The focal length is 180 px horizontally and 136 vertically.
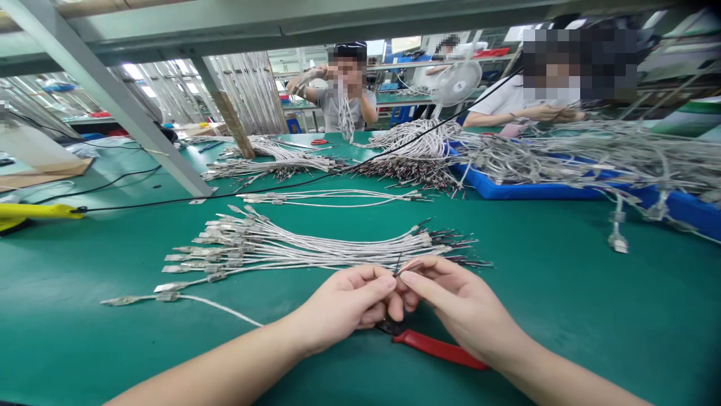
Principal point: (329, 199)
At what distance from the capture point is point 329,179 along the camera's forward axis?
562 mm

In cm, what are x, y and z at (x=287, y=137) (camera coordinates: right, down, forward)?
(-51.0, -100.5, 213.7)

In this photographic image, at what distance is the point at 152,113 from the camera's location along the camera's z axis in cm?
180.4

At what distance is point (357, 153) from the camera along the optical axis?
796mm

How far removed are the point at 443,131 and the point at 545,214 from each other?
46.7 centimetres

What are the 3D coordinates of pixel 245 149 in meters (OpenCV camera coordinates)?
(-0.358, -0.289, 0.754)

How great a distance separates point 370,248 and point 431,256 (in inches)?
5.11

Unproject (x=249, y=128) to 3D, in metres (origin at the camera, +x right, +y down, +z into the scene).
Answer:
(-0.900, -1.069, 1.992)

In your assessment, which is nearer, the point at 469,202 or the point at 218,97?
the point at 469,202

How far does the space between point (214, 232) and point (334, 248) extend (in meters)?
0.26

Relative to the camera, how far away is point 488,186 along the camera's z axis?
17.02 inches

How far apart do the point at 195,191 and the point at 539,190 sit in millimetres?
902

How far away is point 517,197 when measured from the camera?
1.424 feet

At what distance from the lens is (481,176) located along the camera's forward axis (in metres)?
0.46

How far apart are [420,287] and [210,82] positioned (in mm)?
844

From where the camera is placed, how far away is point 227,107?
2.014ft

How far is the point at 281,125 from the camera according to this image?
1.91m

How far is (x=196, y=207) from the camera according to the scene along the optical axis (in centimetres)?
49.7

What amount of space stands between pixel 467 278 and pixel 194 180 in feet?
2.07
